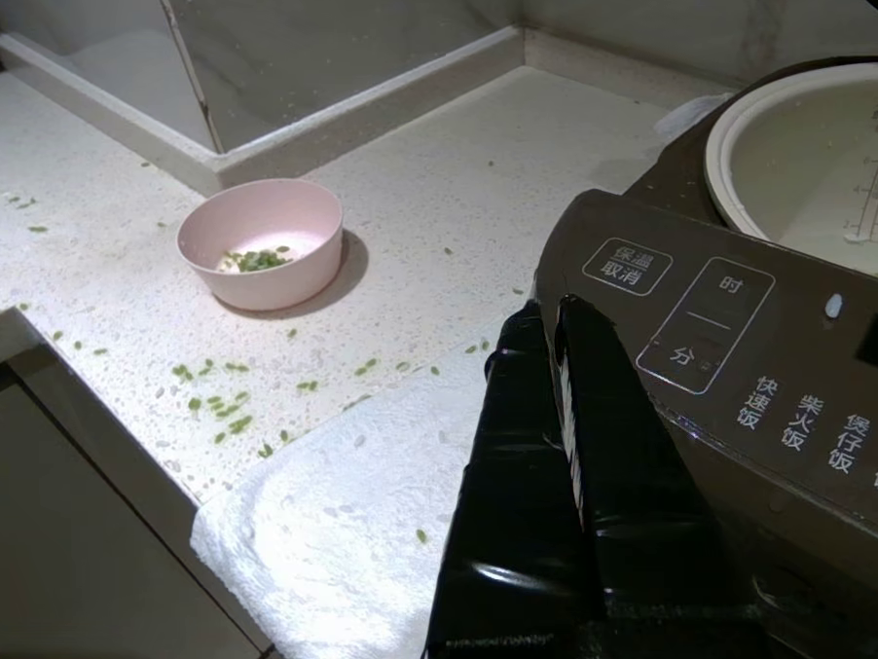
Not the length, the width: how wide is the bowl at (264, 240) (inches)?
4.7in
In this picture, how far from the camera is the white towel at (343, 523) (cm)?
33.0cm
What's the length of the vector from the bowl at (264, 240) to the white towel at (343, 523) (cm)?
27.3cm
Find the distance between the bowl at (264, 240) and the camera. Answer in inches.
19.9in
